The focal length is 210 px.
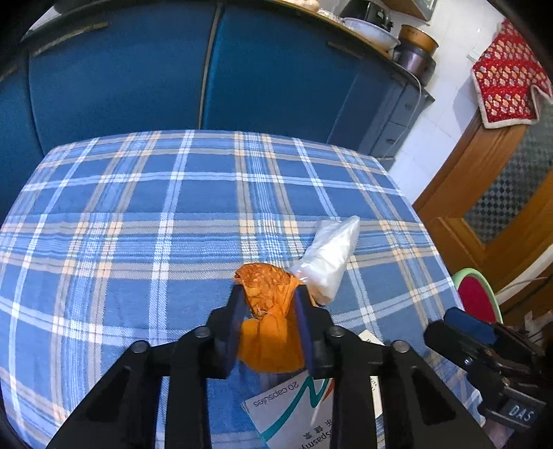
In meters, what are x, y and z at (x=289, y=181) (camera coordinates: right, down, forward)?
(0.019, -0.058, 0.221)

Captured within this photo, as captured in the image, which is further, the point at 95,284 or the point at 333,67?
the point at 333,67

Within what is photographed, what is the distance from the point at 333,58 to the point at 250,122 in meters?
0.306

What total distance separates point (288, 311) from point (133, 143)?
0.261 metres

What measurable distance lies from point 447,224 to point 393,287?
4.071 ft

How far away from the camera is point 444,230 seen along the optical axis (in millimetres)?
984

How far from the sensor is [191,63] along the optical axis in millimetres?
288

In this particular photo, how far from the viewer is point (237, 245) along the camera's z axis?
0.159 meters

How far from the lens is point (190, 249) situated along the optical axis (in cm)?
14.7

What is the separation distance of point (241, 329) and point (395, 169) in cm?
147.1

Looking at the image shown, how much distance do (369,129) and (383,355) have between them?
0.960 metres

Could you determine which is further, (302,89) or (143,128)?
(302,89)

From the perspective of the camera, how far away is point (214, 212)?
0.173 metres

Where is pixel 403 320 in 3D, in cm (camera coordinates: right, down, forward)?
(11.4, 7.3, 14.8)

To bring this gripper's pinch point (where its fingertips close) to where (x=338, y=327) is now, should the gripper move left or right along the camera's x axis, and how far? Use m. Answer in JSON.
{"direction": "right", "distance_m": 0.028}

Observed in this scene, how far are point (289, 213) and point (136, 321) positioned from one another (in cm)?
15.2

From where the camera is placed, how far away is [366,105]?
0.633m

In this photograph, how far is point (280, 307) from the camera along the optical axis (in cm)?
10.9

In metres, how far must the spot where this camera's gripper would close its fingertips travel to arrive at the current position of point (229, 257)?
0.041

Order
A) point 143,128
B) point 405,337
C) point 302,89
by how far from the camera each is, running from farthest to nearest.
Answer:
1. point 302,89
2. point 143,128
3. point 405,337

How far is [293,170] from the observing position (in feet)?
0.776

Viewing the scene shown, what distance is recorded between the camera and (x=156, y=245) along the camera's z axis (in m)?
0.141

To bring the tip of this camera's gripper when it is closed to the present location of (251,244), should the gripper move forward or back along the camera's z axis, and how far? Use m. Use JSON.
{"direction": "forward", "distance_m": 0.032}

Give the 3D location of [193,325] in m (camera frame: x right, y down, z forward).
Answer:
(-0.048, 0.054, 0.116)

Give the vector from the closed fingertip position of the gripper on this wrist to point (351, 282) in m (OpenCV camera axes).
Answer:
(0.065, 0.002, 0.031)

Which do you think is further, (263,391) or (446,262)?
(446,262)

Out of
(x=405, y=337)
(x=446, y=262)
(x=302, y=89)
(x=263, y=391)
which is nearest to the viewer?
(x=263, y=391)
